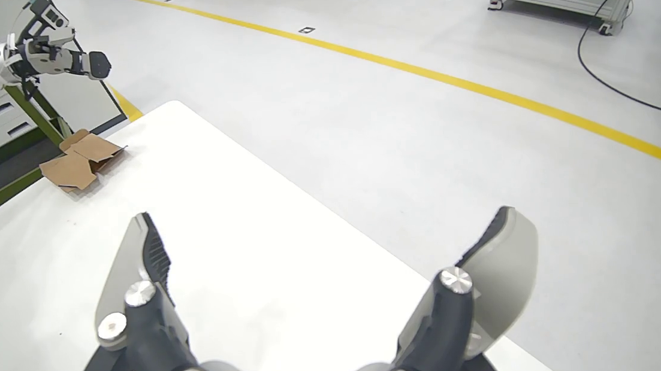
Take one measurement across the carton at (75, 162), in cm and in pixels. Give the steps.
Actual size ≈ 13.5 cm
Opposite edges: (56, 184), (100, 137)
Size in pixels = √((100 − 56)² + (184 − 137)²) = 64 px
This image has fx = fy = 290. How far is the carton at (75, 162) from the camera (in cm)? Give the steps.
Depth = focal length × actual size / size in pixels = 290 × 13.5 / 64 = 61.2 cm
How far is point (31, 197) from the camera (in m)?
0.581
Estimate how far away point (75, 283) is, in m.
0.447
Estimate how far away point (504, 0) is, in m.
2.486
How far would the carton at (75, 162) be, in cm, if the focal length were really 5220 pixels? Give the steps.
Depth = focal length × actual size / size in pixels = 5220 × 13.5 / 64 = 1101.1 cm
